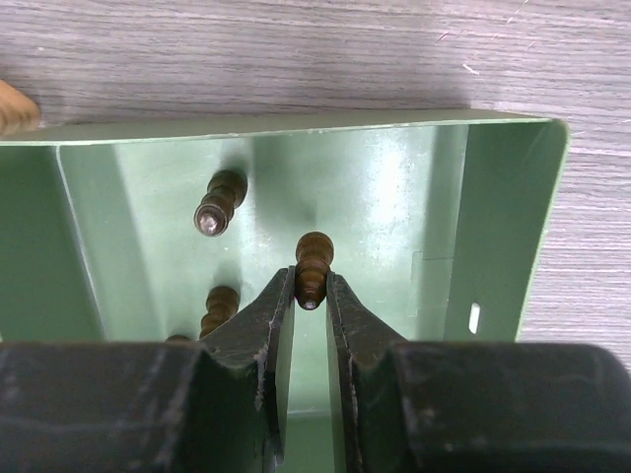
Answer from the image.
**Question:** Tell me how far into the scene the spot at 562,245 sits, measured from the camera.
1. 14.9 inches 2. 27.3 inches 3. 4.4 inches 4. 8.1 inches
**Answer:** 4

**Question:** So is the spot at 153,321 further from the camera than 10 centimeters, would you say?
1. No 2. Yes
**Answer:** 2

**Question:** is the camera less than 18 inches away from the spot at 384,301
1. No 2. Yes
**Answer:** 2

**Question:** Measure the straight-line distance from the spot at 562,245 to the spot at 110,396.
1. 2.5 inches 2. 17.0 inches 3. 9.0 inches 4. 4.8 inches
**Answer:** 3

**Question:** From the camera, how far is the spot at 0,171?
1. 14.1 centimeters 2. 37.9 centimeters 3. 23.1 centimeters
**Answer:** 1

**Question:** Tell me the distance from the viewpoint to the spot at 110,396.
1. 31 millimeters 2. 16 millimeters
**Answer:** 1

